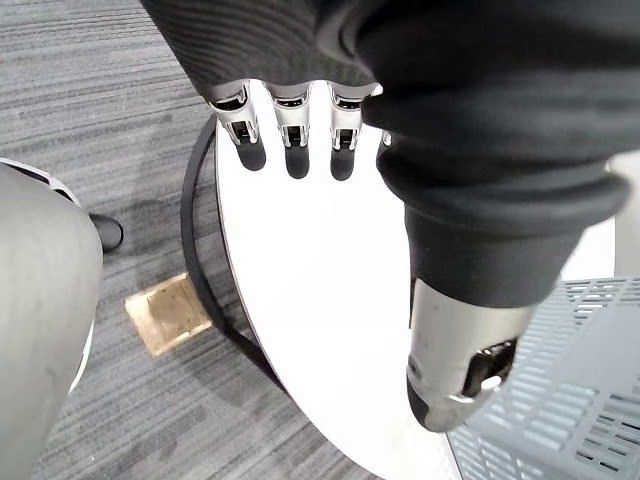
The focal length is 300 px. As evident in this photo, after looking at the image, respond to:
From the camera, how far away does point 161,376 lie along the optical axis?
60.4 centimetres

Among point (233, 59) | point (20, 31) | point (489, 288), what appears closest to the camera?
point (489, 288)

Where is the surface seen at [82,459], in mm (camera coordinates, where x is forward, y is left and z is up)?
(539, 442, -378)

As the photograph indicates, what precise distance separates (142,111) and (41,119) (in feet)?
0.544

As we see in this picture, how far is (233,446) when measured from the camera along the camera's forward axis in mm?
659

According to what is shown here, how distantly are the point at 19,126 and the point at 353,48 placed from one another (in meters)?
0.748

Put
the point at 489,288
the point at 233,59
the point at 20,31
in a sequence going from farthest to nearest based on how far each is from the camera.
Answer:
the point at 20,31
the point at 233,59
the point at 489,288

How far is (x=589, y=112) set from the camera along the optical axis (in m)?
0.044

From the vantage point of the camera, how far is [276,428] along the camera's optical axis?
70.4 centimetres

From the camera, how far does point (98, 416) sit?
1.822 feet

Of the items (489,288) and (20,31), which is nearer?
(489,288)

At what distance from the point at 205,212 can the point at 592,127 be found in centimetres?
64.1

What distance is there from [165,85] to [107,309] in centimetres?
46.7

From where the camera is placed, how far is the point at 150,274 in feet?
1.983

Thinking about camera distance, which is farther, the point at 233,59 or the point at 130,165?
the point at 130,165

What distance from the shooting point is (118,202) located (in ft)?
1.929

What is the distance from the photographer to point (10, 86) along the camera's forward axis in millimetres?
528

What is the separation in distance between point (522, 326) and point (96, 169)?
72.3 centimetres

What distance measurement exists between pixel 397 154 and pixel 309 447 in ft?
2.782

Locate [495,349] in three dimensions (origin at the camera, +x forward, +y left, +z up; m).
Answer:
(0.073, -0.040, -0.024)

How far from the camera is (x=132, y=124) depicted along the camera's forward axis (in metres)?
0.607

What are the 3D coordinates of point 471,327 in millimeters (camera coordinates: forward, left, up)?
(71, -33, -18)

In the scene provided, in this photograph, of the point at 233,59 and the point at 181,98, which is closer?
the point at 233,59
